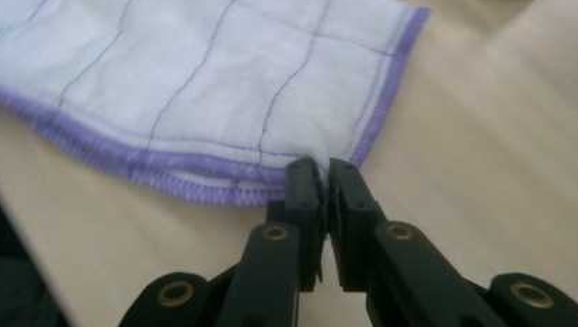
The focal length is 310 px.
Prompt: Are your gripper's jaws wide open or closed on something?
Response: Closed on the cloth's edge

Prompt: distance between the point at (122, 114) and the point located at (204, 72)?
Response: Roughly 4.3 cm.

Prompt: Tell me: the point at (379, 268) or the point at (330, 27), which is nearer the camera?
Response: Should be the point at (379, 268).

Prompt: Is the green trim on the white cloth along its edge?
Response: The trim along the cloth's edge is purple, not green.

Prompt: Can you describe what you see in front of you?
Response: My black gripper jaws are holding the edge of a white cloth with purple stitching and a purple border. The cloth lies on a pale, cream-coloured surface. A dark area is visible at the lower left.

